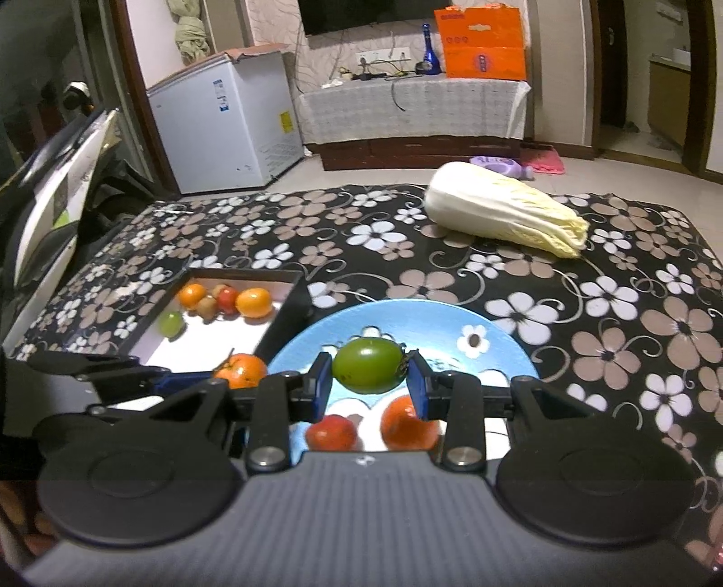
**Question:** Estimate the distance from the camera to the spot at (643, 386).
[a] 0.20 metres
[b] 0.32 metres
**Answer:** [a]

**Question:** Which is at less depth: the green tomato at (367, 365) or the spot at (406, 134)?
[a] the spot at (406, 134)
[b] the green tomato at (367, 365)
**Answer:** [b]

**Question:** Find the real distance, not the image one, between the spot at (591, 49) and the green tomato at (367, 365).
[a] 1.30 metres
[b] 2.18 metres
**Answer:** [b]

